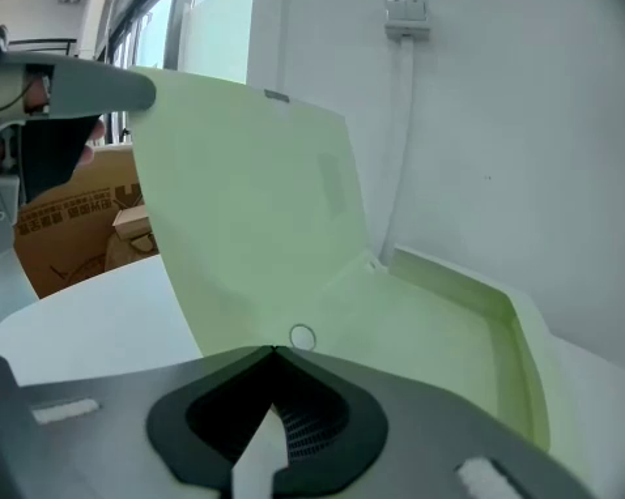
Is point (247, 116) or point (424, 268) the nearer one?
That's point (247, 116).
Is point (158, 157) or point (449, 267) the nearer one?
That's point (158, 157).
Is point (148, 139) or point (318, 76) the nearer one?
That's point (148, 139).
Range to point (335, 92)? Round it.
Maybe 35 cm.
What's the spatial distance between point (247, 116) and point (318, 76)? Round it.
That's roughly 31 cm.
